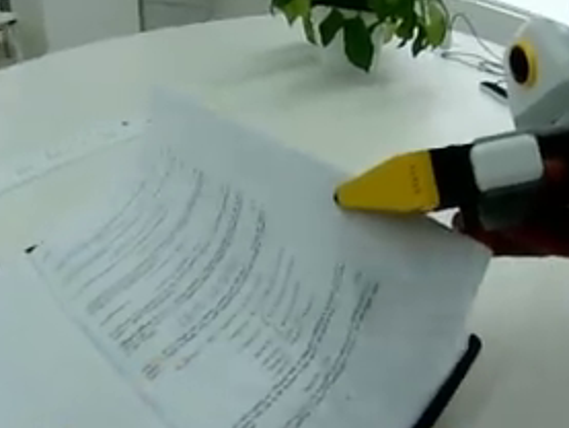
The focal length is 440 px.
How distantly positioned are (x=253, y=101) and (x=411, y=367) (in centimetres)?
49.7

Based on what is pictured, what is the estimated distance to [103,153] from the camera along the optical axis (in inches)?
18.83

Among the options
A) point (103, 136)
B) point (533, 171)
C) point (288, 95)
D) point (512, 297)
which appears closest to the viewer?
point (533, 171)

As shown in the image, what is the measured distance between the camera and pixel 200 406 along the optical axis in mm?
221

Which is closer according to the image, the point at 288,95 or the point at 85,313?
the point at 85,313

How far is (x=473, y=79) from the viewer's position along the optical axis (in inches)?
37.91

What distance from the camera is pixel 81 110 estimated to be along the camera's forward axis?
59.1 cm

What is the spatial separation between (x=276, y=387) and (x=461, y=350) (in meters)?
0.13

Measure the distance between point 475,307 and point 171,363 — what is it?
23.5 centimetres

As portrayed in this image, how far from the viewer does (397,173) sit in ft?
0.64

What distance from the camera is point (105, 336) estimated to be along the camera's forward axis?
10.01 inches

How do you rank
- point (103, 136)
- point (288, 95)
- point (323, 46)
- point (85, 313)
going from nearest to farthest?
point (85, 313) < point (103, 136) < point (288, 95) < point (323, 46)

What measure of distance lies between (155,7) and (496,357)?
12.107ft

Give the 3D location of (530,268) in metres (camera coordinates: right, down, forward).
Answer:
(0.238, 0.047, 0.366)

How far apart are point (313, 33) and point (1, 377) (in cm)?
72.8

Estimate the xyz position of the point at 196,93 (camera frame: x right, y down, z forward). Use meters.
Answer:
(-0.137, -0.192, 0.659)

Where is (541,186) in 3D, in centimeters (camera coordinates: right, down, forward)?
(12.0, -1.5, 17.7)

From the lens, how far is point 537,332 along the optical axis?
300mm

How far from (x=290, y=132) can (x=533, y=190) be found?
40.2 centimetres

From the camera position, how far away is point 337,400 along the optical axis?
9.14 inches

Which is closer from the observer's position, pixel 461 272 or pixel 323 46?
pixel 461 272

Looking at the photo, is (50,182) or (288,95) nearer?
(50,182)

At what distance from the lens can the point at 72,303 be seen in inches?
10.81
